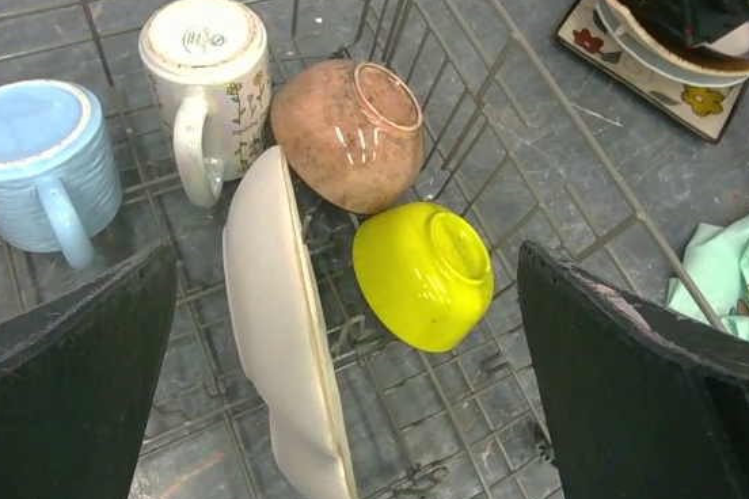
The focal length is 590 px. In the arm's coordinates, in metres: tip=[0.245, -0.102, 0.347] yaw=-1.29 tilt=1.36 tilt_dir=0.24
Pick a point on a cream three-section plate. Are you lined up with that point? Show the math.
Cream three-section plate: pixel (273, 296)
Where the gripper would land if lowered vertically: (306, 342)
Gap right in the image ~ -0.014 m
Gap up in the image ~ 0.021 m
Image right, in the arm's axes = (cos(yaw), sin(yaw)) = (cos(-1.29), sin(-1.29)) = (0.277, -0.961)
Image up, in the arm's axes = (-sin(yaw), cos(yaw)) = (0.961, 0.277)
Move = gap right * image right + gap up * image up = -0.014 * (0.277, -0.961) + 0.021 * (0.961, 0.277) = (0.016, 0.019) m
Goal = tip + move = (0.245, -0.102) + (0.016, 0.019) = (0.261, -0.083) m
Length of the move = sqrt(0.016**2 + 0.019**2) = 0.025 m
Lined up (within 0.02 m)? 0.025 >= 0.02, so no
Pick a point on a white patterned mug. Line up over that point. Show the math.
White patterned mug: pixel (205, 33)
Where the gripper would land if lowered vertically: (306, 342)
Gap right in the image ~ -0.067 m
Gap up in the image ~ 0.224 m
Image right, in the arm's axes = (cos(yaw), sin(yaw)) = (cos(-1.29), sin(-1.29)) = (0.277, -0.961)
Image up, in the arm's axes = (-sin(yaw), cos(yaw)) = (0.961, 0.277)
Move = gap right * image right + gap up * image up = -0.067 * (0.277, -0.961) + 0.224 * (0.961, 0.277) = (0.197, 0.126) m
Goal = tip + move = (0.245, -0.102) + (0.197, 0.126) = (0.442, 0.024) m
Length of the move = sqrt(0.197**2 + 0.126**2) = 0.234 m
Lined up to begin with (within 0.02 m)? 0.234 >= 0.02, so no
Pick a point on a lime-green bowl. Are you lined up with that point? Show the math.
Lime-green bowl: pixel (421, 255)
Where the gripper would land if lowered vertically: (306, 342)
Gap right in the image ~ 0.086 m
Gap up in the image ~ 0.084 m
Image right, in the arm's axes = (cos(yaw), sin(yaw)) = (cos(-1.29), sin(-1.29)) = (0.277, -0.961)
Image up, in the arm's axes = (-sin(yaw), cos(yaw)) = (0.961, 0.277)
Move = gap right * image right + gap up * image up = 0.086 * (0.277, -0.961) + 0.084 * (0.961, 0.277) = (0.105, -0.059) m
Goal = tip + move = (0.245, -0.102) + (0.105, -0.059) = (0.350, -0.161) m
Length of the move = sqrt(0.105**2 + (-0.059)**2) = 0.120 m
Lined up (within 0.02 m)? 0.120 >= 0.02, so no
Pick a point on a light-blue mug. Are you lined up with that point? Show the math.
Light-blue mug: pixel (25, 157)
Where the gripper would land if lowered vertically: (306, 342)
Gap right in the image ~ -0.167 m
Gap up in the image ~ 0.127 m
Image right, in the arm's axes = (cos(yaw), sin(yaw)) = (cos(-1.29), sin(-1.29)) = (0.277, -0.961)
Image up, in the arm's axes = (-sin(yaw), cos(yaw)) = (0.961, 0.277)
Move = gap right * image right + gap up * image up = -0.167 * (0.277, -0.961) + 0.127 * (0.961, 0.277) = (0.076, 0.196) m
Goal = tip + move = (0.245, -0.102) + (0.076, 0.196) = (0.321, 0.094) m
Length of the move = sqrt(0.076**2 + 0.196**2) = 0.210 m
Lined up (within 0.02 m)? 0.210 >= 0.02, so no
